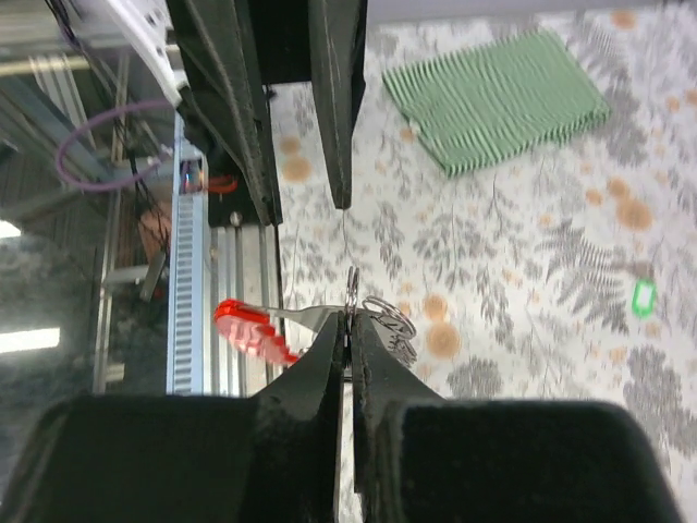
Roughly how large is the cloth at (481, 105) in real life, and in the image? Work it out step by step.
Physical span ≈ 26.9 cm
Edges: (413, 124), (587, 76)
Span in pixels = √((587 − 413)² + (124 − 76)²) = 180 px
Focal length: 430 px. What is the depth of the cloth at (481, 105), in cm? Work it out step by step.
Distance from the camera = focal length × physical span ÷ span in pixels = 430 × 26.9 ÷ 180 = 64.3 cm
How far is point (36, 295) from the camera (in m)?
0.503
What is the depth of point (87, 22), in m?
0.656
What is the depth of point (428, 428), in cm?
3.3
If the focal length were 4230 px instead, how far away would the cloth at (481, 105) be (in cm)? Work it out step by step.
Distance from the camera = focal length × physical span ÷ span in pixels = 4230 × 26.9 ÷ 180 = 632.1 cm
